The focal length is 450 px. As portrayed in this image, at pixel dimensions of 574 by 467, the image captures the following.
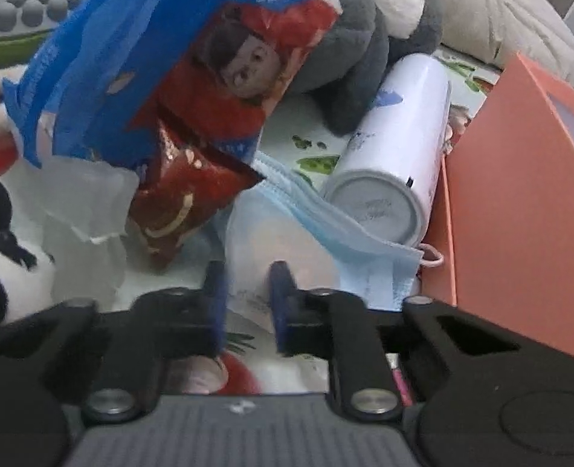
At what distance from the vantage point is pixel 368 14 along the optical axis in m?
0.27

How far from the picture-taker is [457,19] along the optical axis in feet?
1.66

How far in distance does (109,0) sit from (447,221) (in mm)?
204

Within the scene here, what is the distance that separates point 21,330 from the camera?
0.08 meters

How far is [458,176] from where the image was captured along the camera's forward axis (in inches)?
10.21

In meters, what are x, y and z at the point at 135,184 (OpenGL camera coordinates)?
(-0.055, 0.017, -0.156)

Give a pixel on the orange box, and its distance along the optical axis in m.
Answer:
(538, 213), 0.167 m

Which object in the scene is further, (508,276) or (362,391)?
(508,276)

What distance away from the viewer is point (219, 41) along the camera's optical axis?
0.16m

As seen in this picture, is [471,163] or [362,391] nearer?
[362,391]

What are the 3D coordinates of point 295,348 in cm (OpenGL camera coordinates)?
(0.2, -2.8, -10.7)

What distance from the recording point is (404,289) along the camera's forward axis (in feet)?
0.74

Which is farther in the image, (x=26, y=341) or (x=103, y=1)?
(x=103, y=1)

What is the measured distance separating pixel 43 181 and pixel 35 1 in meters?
0.13

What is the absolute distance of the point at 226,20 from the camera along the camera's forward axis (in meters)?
0.16

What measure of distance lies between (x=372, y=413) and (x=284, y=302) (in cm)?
5.4

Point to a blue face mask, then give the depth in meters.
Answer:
(333, 225), 0.214 meters

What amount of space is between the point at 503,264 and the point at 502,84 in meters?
0.12

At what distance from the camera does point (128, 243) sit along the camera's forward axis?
193 millimetres
